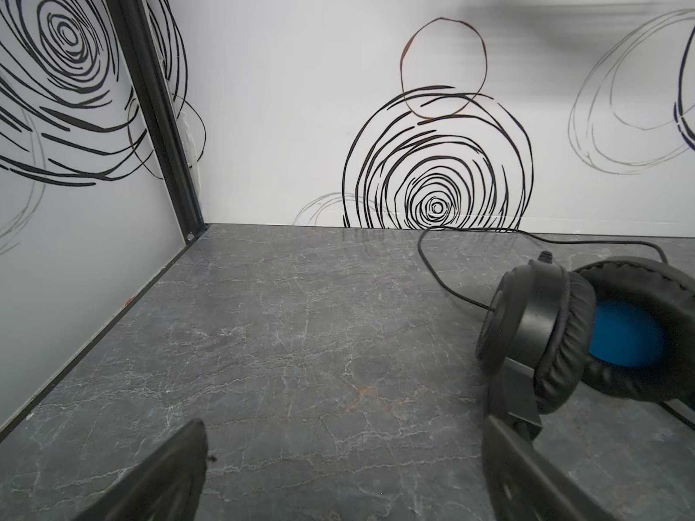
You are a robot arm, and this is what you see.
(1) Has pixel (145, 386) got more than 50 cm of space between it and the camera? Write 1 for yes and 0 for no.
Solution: 0
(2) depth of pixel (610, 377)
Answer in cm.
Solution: 23.5 cm.
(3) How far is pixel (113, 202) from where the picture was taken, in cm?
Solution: 37.8 cm.
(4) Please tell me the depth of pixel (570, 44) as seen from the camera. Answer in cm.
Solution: 39.5 cm.
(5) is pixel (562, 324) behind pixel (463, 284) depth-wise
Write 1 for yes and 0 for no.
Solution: 0
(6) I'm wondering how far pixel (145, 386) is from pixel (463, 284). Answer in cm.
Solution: 34.3 cm.
